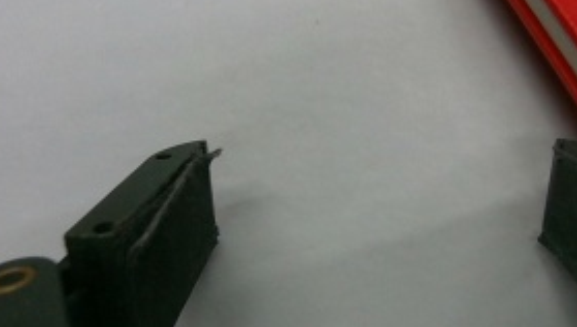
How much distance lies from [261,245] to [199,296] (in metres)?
0.02

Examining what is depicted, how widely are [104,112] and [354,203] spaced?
72mm

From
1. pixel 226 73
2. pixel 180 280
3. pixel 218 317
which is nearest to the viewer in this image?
pixel 180 280

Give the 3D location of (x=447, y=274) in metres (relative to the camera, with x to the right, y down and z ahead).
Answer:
(0.037, 0.025, 0.101)

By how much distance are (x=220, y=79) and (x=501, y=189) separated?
0.08 meters

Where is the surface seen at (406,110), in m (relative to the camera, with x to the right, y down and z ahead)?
(0.032, -0.014, 0.118)

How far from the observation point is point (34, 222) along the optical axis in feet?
0.38

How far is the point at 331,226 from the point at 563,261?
52 mm

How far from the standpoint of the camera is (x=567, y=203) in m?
0.08

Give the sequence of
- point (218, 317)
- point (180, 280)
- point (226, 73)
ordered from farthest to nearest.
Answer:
point (226, 73) → point (218, 317) → point (180, 280)

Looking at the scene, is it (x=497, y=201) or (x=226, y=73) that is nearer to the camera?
(x=497, y=201)

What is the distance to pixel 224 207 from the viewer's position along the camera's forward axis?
113mm

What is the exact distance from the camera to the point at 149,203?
7.5 centimetres

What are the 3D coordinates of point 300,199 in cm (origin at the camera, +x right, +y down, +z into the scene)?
(0.3, 0.9, 11.2)

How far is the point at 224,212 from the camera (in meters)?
0.11

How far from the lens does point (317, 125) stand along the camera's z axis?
0.12 metres

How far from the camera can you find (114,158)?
0.398 feet

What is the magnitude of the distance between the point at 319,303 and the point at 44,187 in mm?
74

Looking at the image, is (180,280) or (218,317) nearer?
(180,280)

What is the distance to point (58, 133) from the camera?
12.6 centimetres

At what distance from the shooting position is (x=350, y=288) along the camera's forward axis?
10.2 centimetres

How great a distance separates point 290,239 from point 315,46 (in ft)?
0.18
